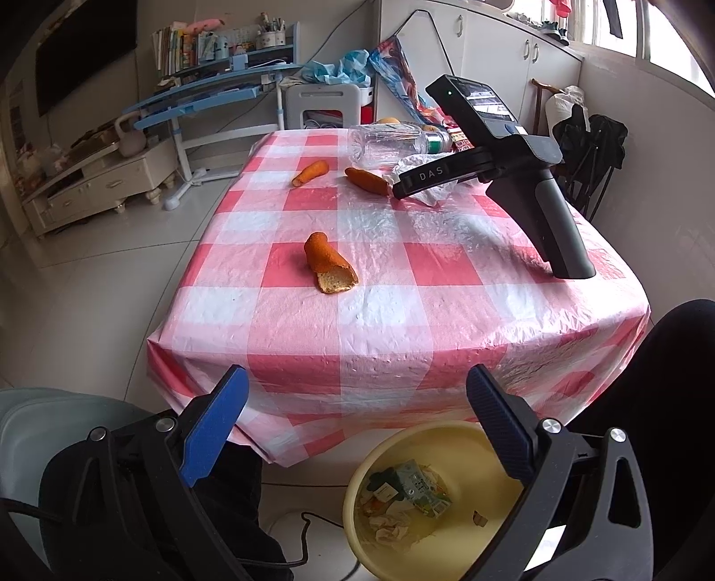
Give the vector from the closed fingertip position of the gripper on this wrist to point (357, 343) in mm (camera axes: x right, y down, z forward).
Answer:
(1, -3, 31)

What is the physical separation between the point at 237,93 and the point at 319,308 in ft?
3.227

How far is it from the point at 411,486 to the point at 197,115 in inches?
71.53

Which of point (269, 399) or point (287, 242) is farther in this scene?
point (287, 242)

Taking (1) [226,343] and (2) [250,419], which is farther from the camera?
(2) [250,419]

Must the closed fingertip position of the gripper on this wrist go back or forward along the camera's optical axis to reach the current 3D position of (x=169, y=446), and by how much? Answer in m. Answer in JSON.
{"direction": "back", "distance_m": 0.074}

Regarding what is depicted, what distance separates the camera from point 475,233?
25.1 cm

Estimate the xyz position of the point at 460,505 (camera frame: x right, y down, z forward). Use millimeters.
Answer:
(184, 375, 345)

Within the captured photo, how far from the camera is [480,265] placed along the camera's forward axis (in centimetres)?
21.7

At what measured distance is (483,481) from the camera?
0.309m

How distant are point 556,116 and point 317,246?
1.507 meters

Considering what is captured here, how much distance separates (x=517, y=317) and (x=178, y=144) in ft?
5.297

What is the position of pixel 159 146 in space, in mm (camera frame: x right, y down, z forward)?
(-1036, -761, 1029)

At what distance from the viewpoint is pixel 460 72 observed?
92.5 cm

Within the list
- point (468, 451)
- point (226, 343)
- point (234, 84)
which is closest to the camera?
point (226, 343)

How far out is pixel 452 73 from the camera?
933mm

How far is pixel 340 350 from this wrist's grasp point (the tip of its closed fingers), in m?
0.030

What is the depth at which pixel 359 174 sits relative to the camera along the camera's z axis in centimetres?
30.3

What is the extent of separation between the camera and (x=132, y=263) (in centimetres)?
85.1

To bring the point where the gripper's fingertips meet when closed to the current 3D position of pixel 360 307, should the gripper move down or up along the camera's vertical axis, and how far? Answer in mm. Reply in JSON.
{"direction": "up", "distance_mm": 23}

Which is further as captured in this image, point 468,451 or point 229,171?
point 229,171

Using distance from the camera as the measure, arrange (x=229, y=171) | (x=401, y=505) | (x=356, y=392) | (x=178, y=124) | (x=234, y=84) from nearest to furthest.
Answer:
(x=356, y=392), (x=401, y=505), (x=234, y=84), (x=178, y=124), (x=229, y=171)

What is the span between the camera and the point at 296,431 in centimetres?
26.8

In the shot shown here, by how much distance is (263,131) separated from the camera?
1161mm

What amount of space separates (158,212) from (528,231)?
4.943 feet

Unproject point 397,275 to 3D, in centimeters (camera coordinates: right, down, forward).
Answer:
(3.1, -1.1, 20.4)

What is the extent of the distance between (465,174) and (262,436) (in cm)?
31.4
